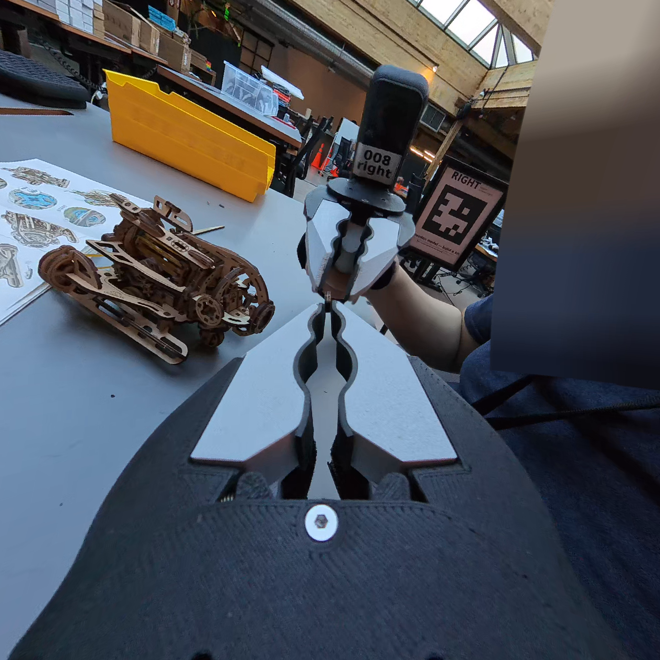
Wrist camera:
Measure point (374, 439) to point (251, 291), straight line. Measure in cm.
30.1 cm
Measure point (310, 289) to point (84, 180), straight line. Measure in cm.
32.6 cm
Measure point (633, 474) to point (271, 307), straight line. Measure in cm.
25.1 cm
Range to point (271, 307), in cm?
20.8 cm
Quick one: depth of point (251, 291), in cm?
34.0 cm
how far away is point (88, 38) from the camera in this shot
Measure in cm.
226.9 cm
